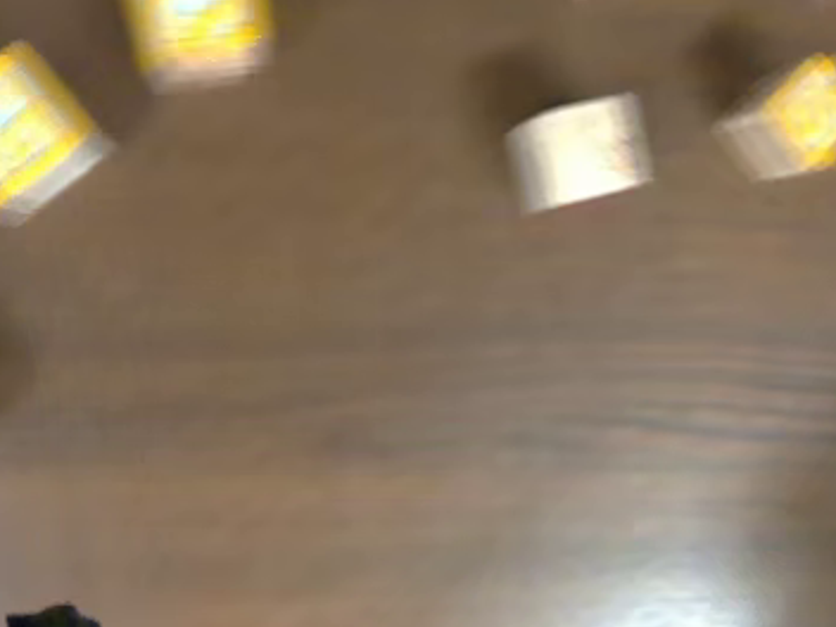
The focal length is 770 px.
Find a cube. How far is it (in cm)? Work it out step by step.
Position in the image: (580, 155)
Opposite edges: (568, 105), (591, 197)
Span in pixels = √((591 − 568)² + (197 − 105)²) = 95 px
Real span ≈ 3.1 cm
Depth = focal length × real span / span in pixels = 770 × 3.1 / 95 = 25.1 cm
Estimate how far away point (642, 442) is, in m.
0.309
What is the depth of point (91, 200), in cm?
24.8
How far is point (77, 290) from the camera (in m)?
0.249
